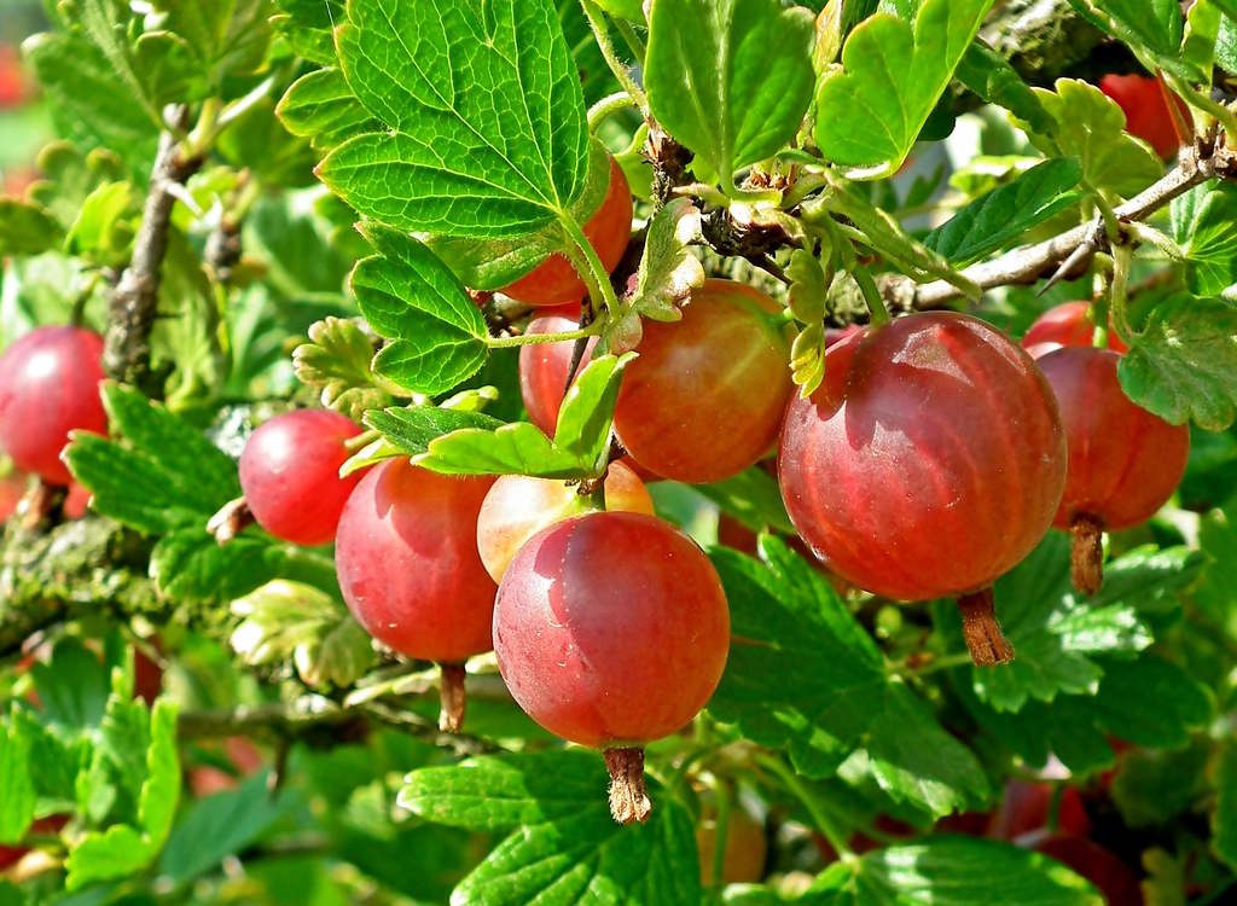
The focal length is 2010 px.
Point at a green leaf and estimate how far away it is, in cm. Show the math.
Pixel: (828, 687)
Edge pixels: (712, 556), (959, 808)
Span in pixels = sqrt((959 - 712)^2 + (808 - 556)^2) = 353 px
Actual span: about 3.0 cm
Depth = focal length * actual span / span in pixels = 2010 * 3.0 / 353 = 17.1 cm
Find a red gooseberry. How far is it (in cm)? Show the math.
Pixel: (927, 463)
Edge pixels: (905, 317), (976, 661)
Span in pixels = sqrt((976 - 905)^2 + (661 - 317)^2) = 351 px
Actual span: about 2.3 cm
Depth = focal length * actual span / span in pixels = 2010 * 2.3 / 351 = 13.2 cm
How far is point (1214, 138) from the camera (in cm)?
13.8
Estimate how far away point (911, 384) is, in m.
0.130
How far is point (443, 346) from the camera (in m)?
0.139
